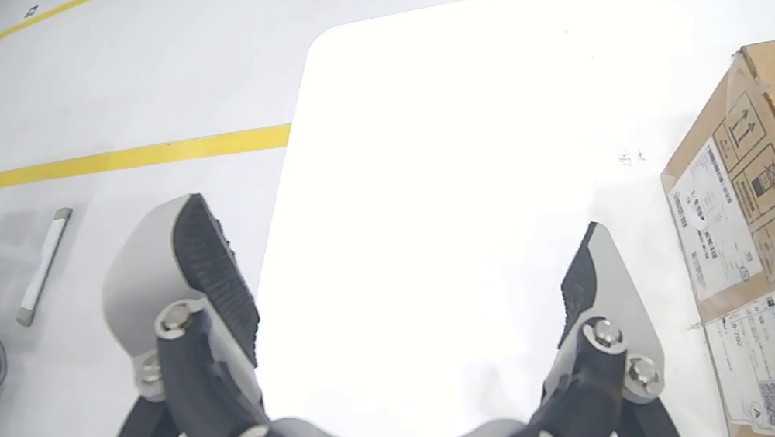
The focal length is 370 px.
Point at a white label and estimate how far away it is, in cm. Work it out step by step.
Pixel: (718, 242)
Opposite edges: (688, 167), (731, 285)
Apparent size = √((731 - 688)² + (285 - 167)²) = 126 px
True size ≈ 9.8 cm
Distance from the camera = focal length · true size / apparent size = 370 · 9.8 / 126 = 28.8 cm
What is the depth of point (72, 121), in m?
1.75
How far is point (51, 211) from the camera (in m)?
1.52
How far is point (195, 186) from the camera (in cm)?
135.1
